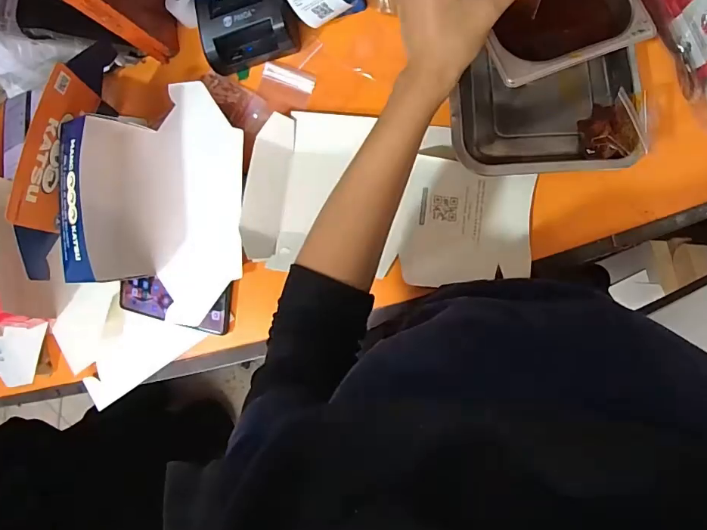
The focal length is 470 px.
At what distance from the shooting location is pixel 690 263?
84.5cm

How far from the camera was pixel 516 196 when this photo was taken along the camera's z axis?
48.3cm

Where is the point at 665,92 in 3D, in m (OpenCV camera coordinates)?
(0.364, -0.207, 0.436)

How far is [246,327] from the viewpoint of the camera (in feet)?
1.800

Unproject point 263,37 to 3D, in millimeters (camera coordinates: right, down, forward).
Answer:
(-121, -259, 499)

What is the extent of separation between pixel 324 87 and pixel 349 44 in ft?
0.200

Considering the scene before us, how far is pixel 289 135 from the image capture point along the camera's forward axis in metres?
0.526

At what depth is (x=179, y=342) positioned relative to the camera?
1.826 feet

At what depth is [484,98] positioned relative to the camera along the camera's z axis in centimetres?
48.7

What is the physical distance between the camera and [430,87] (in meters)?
0.323

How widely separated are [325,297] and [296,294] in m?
0.022

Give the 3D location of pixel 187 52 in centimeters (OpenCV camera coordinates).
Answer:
(-24.3, -27.2, 56.1)

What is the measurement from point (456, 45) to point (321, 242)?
0.178 metres

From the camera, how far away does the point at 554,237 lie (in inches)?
18.11

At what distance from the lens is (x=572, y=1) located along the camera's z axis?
1.329 feet
